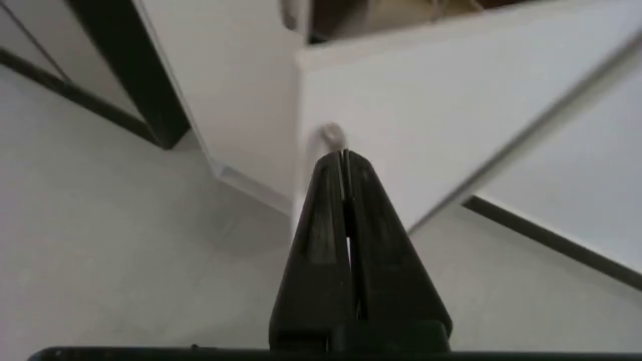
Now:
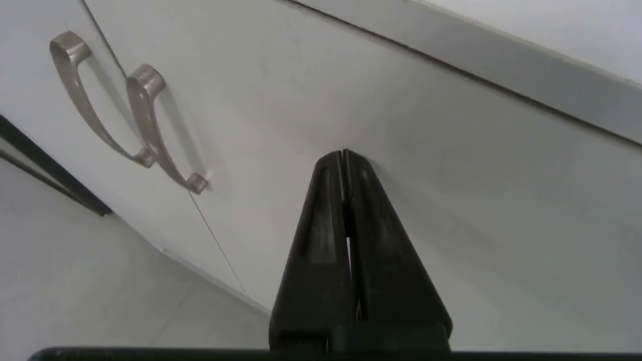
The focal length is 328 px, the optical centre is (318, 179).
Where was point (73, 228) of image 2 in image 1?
[147, 157]
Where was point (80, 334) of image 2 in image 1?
[162, 238]
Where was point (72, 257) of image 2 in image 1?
[149, 180]
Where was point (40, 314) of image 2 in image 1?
[129, 222]
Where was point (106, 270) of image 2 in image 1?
[178, 190]
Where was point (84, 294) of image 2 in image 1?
[162, 208]
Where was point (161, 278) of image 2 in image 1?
[223, 197]
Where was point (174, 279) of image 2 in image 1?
[233, 198]
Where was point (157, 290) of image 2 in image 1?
[221, 206]
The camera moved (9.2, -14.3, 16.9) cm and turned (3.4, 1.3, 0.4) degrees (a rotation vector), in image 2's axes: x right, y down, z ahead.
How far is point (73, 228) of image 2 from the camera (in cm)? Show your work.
Same point in image 1: (147, 157)
Lens distortion: small
Without the rotation = (147, 157) rotated by (-3.4, -1.3, -0.4) degrees = (138, 178)
Disparity in x = 138 - 73 = 65 px
Pixels from centre = 138 - 318 = -180 px
Depth = (focal length * move right - pixels from centre * move ahead) / disparity = (328 * 9.2 - (-180) * 16.9) / 65 = (3017.6 - (-3042)) / 65 = 6059.6 / 65 = 93.2 cm
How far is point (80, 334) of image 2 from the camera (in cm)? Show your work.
Same point in image 1: (162, 238)
Lens distortion: small
Without the rotation = (162, 238) rotated by (-3.4, -1.3, -0.4) degrees = (151, 260)
Disparity in y = 260 - 334 = -74 px
Pixels from centre = 260 - 179 = 81 px
Depth = (focal length * move down - pixels from centre * move ahead) / disparity = (328 * (-14.3) - 81 * 16.9) / (-74) = (-4690.4 - 1368.9) / (-74) = -6059.3 / (-74) = 81.9 cm
